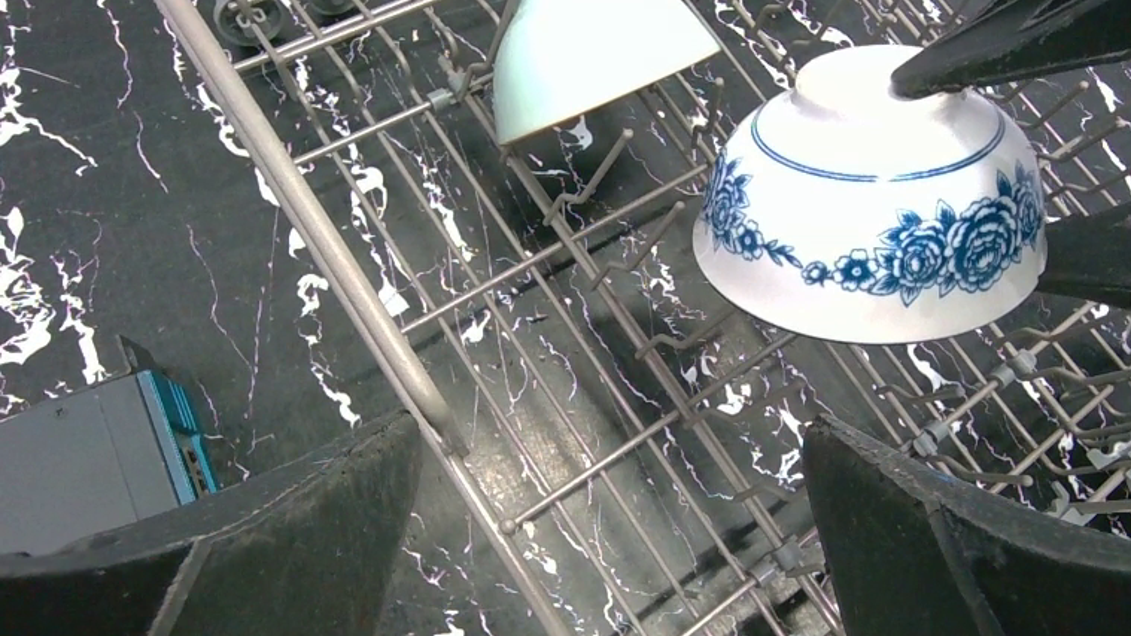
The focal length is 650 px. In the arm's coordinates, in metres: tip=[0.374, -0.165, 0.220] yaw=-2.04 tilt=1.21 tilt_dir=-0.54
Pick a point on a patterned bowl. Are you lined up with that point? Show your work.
Patterned bowl: at (872, 209)
Where the gripper would land, going straight down: (537, 503)
Offset right in the picture ≈ 0.073 m
Offset up in the picture ≈ 0.063 m
Picture right, in the arm's axes = (cos(yaw), sin(yaw)) = (cos(-2.04), sin(-2.04)) = (-0.452, -0.892)
Picture up, in the arm's axes = (-sin(yaw), cos(yaw)) = (0.892, -0.452)
Move = offset right × picture right + offset up × picture up = 0.073 × (-0.452, -0.892) + 0.063 × (0.892, -0.452) = (0.023, -0.094) m
New position = tip + move = (0.374, -0.165) + (0.023, -0.094) = (0.397, -0.259) m
Length of the move = √(0.023² + (-0.094)²) = 0.097 m
Lined up (within 0.02 m)? 0.097 ≥ 0.02, so no
